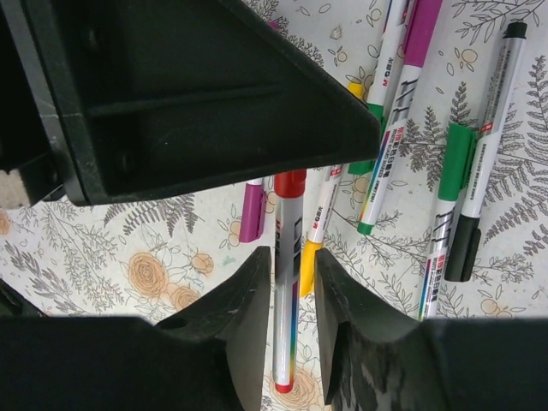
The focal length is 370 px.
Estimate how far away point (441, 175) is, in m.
0.209
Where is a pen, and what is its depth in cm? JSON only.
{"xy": [466, 241], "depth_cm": 20.8}
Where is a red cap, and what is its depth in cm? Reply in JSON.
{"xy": [289, 181], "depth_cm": 12.5}
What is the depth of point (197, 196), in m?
0.273
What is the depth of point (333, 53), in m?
0.219
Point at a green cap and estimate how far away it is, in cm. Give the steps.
Position in the image: (461, 136)
Endpoints: (450, 200), (464, 127)
Size in the image = sqrt((464 - 450)^2 + (200 - 127)^2) = 74 px
True size: about 4.0 cm
Depth = focal length * true size / size in the image = 370 * 4.0 / 74 = 20.0 cm
